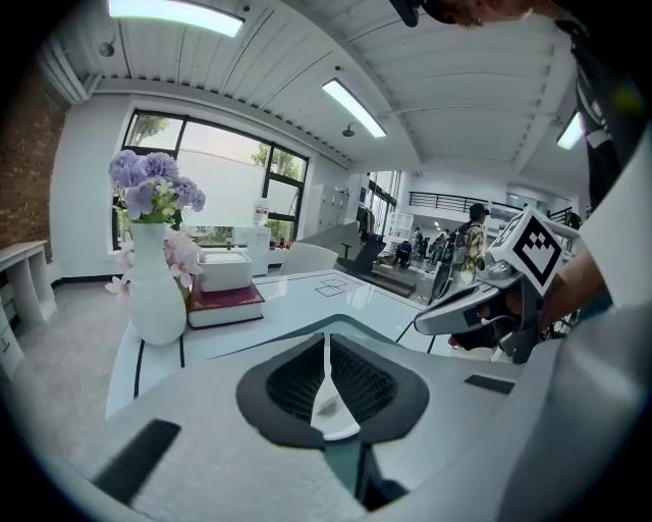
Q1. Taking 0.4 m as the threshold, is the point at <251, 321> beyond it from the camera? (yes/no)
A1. no

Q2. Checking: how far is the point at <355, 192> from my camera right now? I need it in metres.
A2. around 4.21 m

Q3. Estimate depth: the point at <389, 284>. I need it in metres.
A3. around 2.84 m

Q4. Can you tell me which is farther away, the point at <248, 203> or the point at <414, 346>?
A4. the point at <248, 203>

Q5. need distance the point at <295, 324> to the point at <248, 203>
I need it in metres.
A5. around 2.98 m

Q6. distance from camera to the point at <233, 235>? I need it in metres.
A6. around 2.62 m

